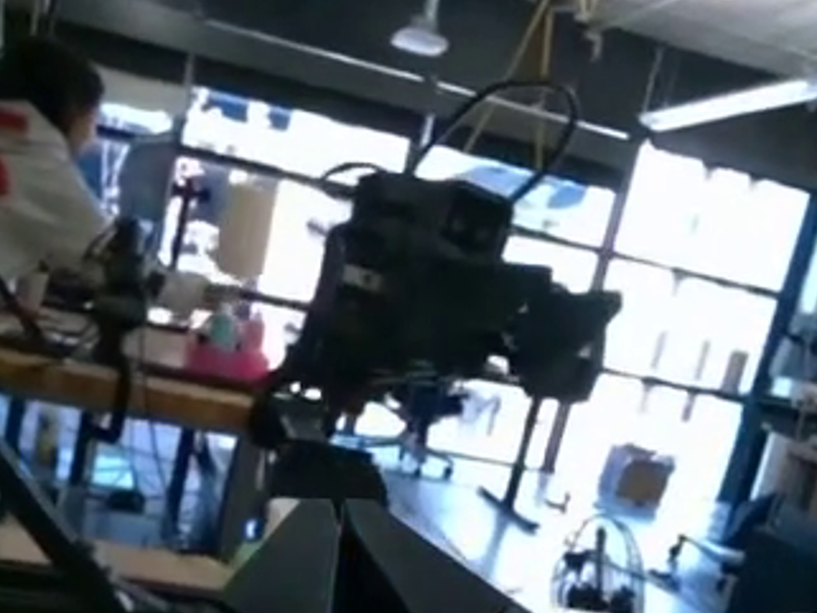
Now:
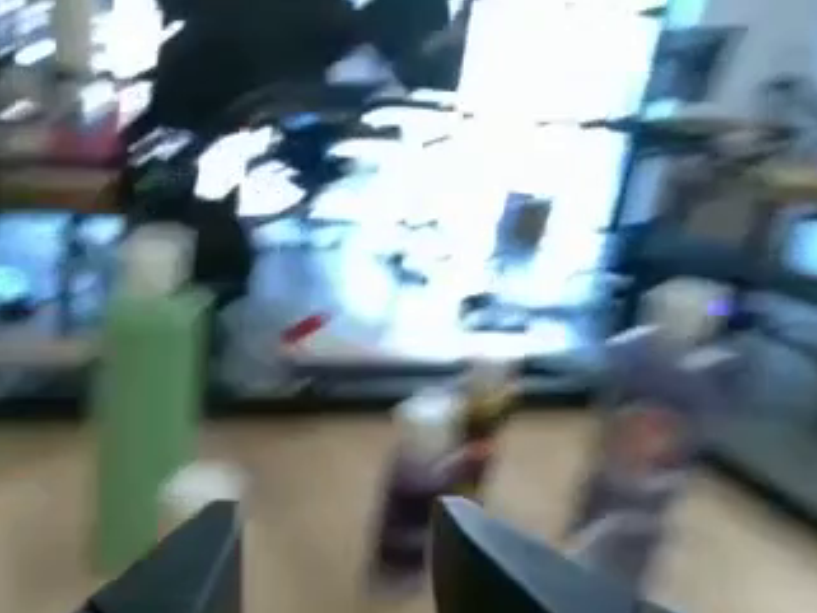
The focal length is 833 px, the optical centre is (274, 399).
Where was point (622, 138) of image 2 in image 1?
[741, 410]
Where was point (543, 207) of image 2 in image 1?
[663, 466]
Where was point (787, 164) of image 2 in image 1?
out of view
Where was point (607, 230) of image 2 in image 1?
[721, 499]
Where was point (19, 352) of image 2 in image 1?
[143, 564]
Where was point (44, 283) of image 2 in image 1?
[154, 477]
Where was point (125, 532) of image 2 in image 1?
out of view
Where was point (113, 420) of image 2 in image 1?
out of view
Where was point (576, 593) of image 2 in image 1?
on the gripper
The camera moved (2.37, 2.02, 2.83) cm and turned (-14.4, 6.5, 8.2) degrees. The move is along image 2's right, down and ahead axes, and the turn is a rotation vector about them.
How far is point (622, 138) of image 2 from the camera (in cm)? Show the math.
Match in image 1: (741, 410)
Lens distortion: small
Corrected for the turn = (741, 410) rotated by (14.4, -6.5, -8.2) degrees = (620, 143)
Parallax in y = 143 - 138 = 5 px, too small to triangulate
Depth ≈ 393.5 cm
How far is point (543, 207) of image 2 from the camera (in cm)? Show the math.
Match in image 1: (663, 466)
Lens distortion: small
Corrected for the turn = (663, 466) rotated by (14.4, -6.5, -8.2) degrees = (550, 209)
Parallax in x = 550 - 543 = 7 px, too small to triangulate
Depth ≈ 410.3 cm
